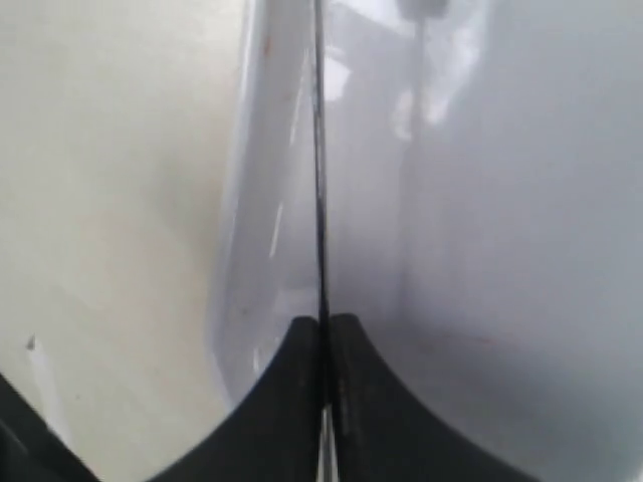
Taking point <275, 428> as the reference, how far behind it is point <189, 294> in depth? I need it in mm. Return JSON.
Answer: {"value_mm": 118}
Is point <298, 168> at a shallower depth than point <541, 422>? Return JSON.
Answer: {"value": false}
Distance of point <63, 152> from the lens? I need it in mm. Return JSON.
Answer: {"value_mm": 219}
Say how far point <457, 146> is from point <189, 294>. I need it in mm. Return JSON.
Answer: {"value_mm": 121}
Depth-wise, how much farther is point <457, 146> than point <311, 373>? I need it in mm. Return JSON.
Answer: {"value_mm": 24}
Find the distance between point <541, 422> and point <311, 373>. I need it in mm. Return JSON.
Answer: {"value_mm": 65}
